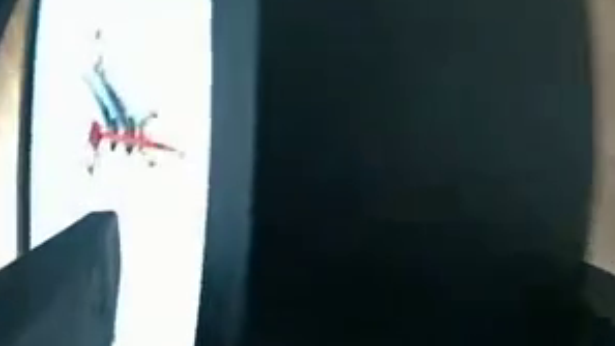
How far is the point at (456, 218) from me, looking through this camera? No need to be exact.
The camera is 7 cm from the point at (456, 218).

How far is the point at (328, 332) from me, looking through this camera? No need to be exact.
The camera is 7 cm from the point at (328, 332).

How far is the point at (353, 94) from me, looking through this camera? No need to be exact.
The camera is 7 cm from the point at (353, 94).

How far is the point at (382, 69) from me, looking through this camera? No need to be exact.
The camera is 7 cm from the point at (382, 69).

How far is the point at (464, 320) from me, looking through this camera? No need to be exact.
The camera is 7 cm from the point at (464, 320).

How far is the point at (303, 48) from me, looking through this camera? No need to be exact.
The camera is 6 cm from the point at (303, 48).

